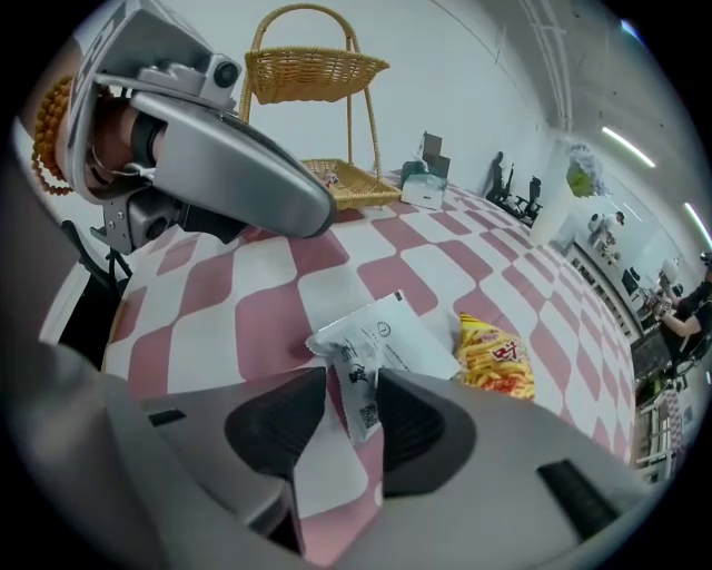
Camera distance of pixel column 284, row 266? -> It's roughly 0.180 metres from the lens.
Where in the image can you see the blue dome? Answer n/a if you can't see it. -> n/a
